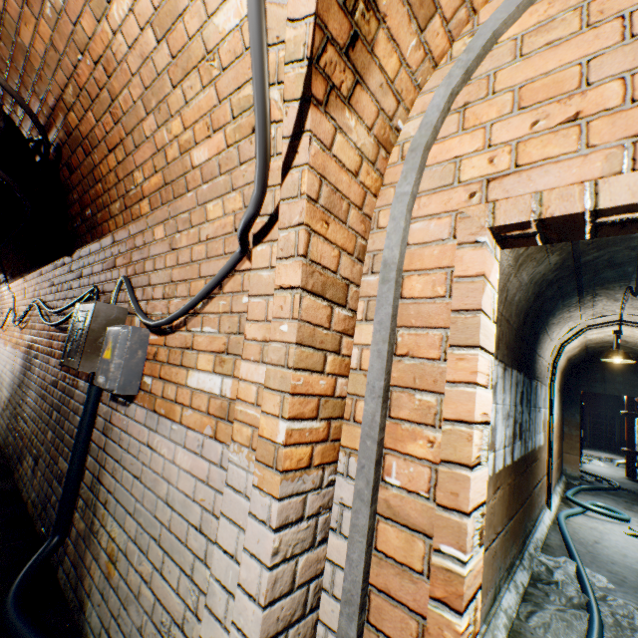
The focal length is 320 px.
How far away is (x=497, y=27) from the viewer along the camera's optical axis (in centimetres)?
104

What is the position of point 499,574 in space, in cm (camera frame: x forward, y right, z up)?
(249, 141, -199)

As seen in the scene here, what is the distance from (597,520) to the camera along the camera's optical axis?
500 centimetres

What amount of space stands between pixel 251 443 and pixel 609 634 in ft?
11.1

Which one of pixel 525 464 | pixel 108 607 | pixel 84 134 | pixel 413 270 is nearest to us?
pixel 413 270

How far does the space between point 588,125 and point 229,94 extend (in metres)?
1.28

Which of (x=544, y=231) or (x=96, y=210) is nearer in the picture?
(x=544, y=231)

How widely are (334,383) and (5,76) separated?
345cm

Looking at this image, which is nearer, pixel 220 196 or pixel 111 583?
pixel 220 196

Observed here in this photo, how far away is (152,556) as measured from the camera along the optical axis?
5.00 ft

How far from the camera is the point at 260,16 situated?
72 cm

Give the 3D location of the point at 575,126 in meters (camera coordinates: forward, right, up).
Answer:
(0.87, 0.70, 0.53)

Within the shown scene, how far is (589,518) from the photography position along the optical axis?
5.04 meters

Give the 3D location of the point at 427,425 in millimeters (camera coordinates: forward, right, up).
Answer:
(952, 323, -317)

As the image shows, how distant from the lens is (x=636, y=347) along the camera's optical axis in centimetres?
614

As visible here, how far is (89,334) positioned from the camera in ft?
6.86

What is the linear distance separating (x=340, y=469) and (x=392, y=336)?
1.58 ft

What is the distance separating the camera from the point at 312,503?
994 millimetres

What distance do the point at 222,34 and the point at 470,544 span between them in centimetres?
194

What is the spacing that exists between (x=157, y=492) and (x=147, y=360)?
756 millimetres

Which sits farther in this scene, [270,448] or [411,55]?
[411,55]

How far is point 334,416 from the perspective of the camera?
42.4 inches

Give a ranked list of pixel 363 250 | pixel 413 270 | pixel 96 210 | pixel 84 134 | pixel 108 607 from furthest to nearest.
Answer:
pixel 96 210 → pixel 84 134 → pixel 108 607 → pixel 363 250 → pixel 413 270
